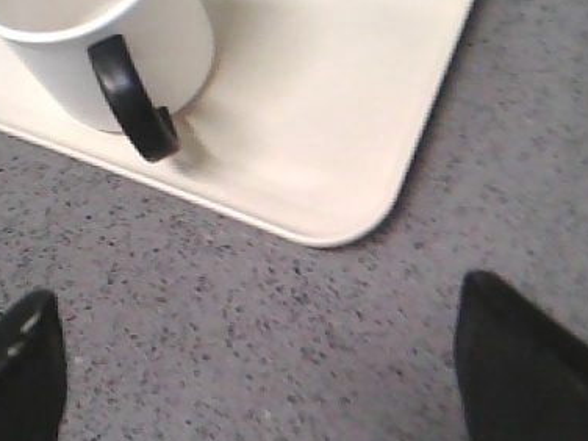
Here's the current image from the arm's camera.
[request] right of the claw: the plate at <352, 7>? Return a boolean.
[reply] true
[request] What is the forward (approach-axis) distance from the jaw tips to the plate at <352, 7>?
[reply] 288 millimetres
